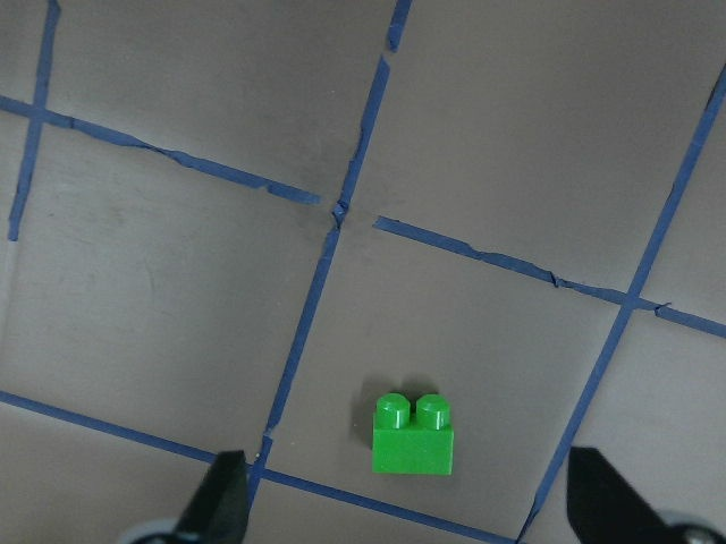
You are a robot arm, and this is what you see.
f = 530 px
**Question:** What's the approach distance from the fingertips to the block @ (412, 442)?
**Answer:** 24.1cm

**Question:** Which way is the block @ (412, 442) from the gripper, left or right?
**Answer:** right

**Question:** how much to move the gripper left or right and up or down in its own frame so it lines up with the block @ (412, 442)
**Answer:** right 2.4cm; down 10.2cm

